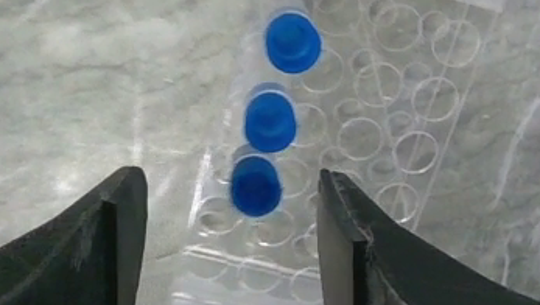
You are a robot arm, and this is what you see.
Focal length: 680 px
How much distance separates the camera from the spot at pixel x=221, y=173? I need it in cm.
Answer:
25.9 centimetres.
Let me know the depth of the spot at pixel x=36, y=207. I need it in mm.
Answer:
Around 264 millimetres.
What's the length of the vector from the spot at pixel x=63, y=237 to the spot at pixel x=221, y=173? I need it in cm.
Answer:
~15.7 centimetres
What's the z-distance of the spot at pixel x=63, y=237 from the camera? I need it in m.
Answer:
It's 0.103 metres away.
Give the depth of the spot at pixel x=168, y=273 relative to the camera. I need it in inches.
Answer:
Close to 10.9 inches.
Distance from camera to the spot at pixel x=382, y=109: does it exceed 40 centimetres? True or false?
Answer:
False.
